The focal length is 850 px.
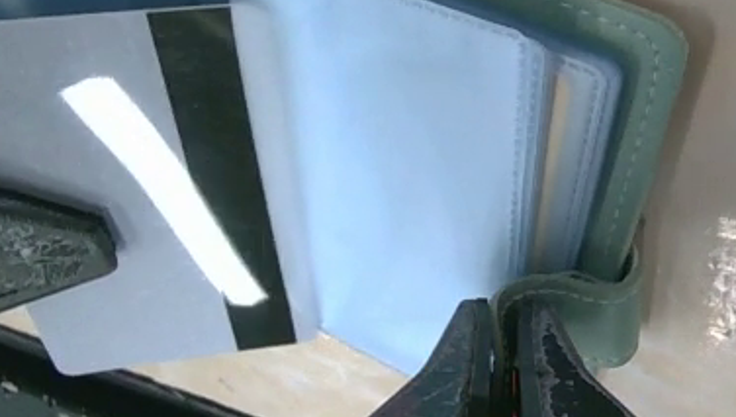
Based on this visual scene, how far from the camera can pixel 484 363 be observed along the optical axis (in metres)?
0.11

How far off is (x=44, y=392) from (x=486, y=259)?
0.25 meters

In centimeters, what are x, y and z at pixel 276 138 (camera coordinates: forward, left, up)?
(15.7, 1.5, 1.3)

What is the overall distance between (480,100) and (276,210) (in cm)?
5.5

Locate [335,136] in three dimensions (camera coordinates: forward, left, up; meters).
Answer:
(0.150, 0.005, 0.013)

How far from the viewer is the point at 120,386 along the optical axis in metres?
0.32

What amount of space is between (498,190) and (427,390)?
0.149 feet

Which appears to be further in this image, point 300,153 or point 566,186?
point 300,153

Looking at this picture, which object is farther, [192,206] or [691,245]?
[192,206]

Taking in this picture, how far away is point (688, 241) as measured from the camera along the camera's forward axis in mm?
133

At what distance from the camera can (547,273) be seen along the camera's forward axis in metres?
0.14

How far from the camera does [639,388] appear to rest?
6.37 inches

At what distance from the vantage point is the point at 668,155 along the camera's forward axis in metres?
0.12

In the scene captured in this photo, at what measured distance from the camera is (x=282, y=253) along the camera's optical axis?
6.91 inches

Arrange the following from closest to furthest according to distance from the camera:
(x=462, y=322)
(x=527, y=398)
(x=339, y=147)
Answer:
(x=527, y=398) < (x=462, y=322) < (x=339, y=147)

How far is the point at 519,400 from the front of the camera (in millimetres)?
106

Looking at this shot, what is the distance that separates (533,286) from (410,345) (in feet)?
0.14

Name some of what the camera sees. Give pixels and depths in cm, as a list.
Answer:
- whitish credit card (96,194): 16.4 cm
